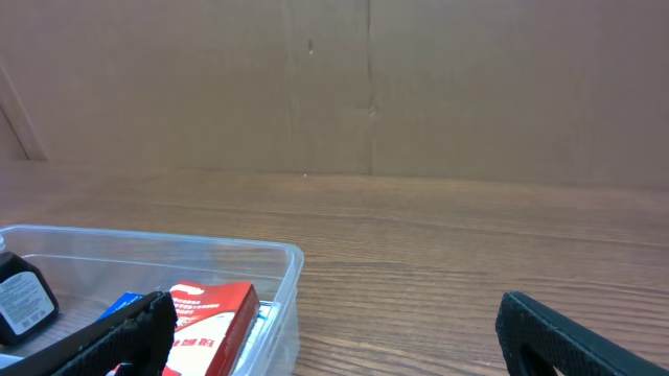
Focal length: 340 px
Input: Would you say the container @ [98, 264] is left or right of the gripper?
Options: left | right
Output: left
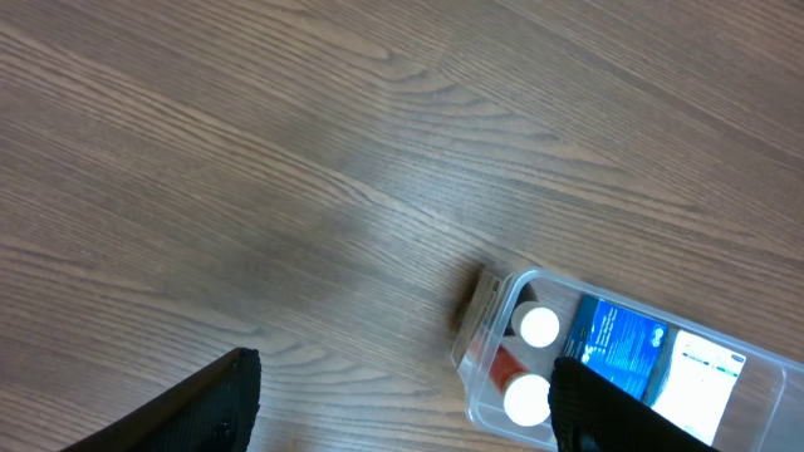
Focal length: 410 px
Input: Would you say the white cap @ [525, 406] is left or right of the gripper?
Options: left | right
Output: right
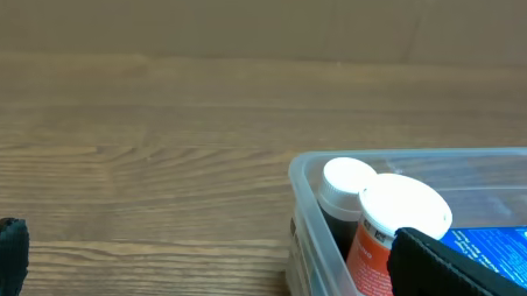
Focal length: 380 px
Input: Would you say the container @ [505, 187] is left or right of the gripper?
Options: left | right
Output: right
